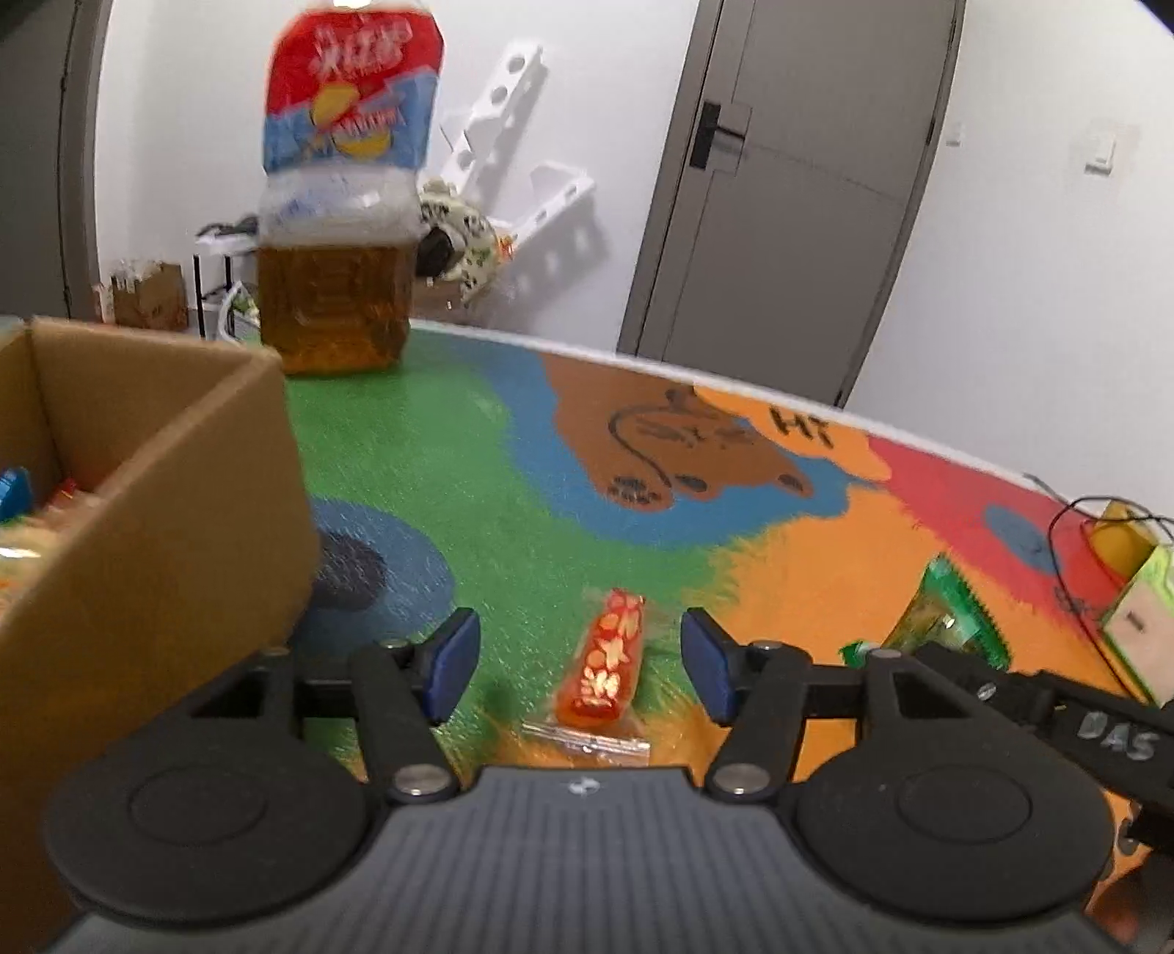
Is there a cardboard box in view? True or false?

True

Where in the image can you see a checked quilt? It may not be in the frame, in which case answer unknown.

unknown

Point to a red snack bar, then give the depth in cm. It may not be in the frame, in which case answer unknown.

column 613, row 661, 15.5 cm

